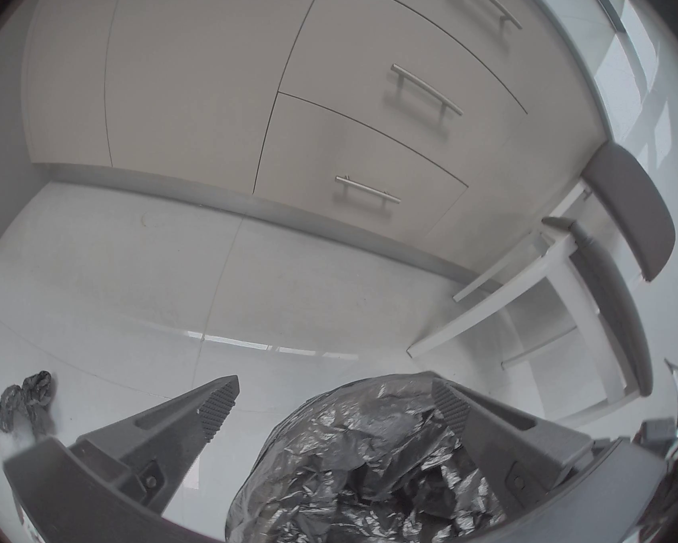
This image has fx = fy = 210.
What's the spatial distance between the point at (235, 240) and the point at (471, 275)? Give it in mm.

Approx. 891 mm

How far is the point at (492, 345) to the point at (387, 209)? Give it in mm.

Approx. 677 mm

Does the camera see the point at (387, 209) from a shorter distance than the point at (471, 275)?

Yep

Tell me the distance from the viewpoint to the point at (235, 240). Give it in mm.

Approx. 471 mm

